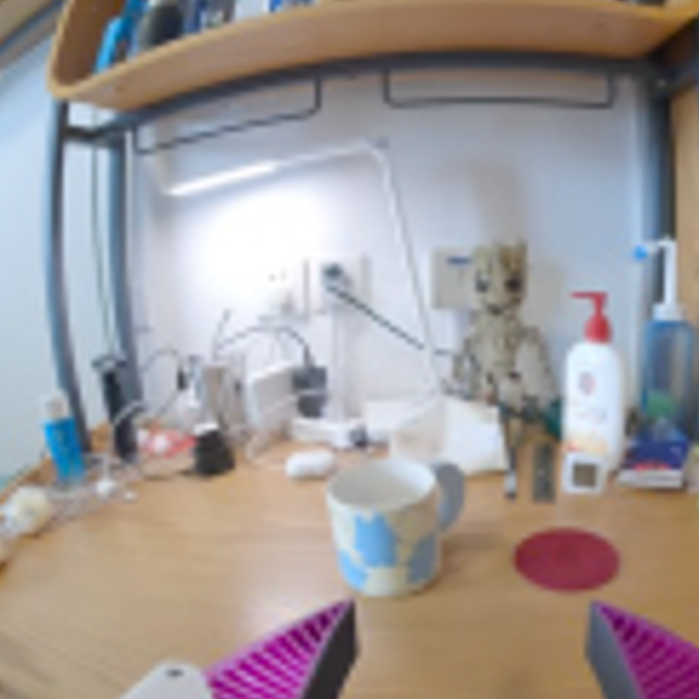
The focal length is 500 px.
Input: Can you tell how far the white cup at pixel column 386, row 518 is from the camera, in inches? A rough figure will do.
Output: Roughly 13 in.
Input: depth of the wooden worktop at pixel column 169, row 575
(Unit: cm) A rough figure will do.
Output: Roughly 41 cm.
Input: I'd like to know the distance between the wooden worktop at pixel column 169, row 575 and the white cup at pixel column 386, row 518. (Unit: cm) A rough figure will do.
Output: Roughly 23 cm.
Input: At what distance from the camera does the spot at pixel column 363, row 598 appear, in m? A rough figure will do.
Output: Roughly 0.35 m.
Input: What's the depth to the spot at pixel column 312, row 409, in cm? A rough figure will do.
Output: Roughly 70 cm.
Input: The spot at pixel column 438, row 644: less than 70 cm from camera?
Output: Yes.
